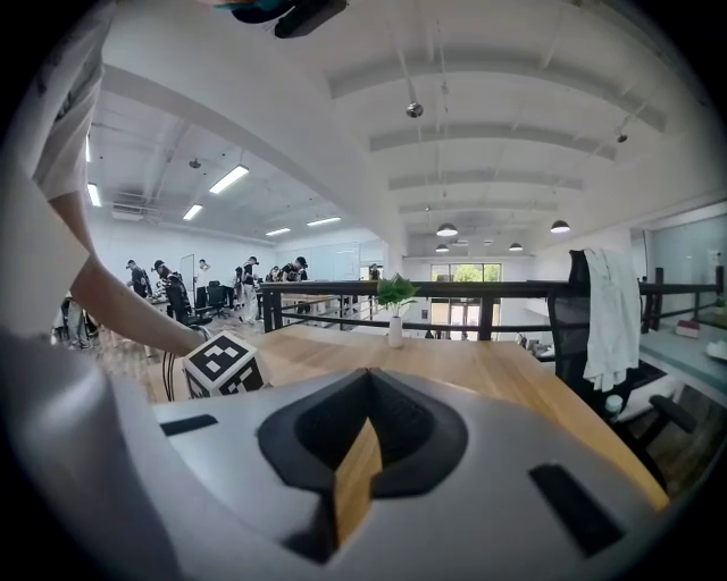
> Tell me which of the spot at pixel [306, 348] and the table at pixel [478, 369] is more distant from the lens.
spot at pixel [306, 348]
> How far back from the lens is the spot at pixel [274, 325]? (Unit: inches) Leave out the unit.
50.4
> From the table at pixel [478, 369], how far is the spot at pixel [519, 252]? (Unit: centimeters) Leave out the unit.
702.4
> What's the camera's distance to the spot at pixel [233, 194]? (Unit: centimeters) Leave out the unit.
365.7
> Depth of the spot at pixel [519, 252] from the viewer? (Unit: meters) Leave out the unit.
4.969
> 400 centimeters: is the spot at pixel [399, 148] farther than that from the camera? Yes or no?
no
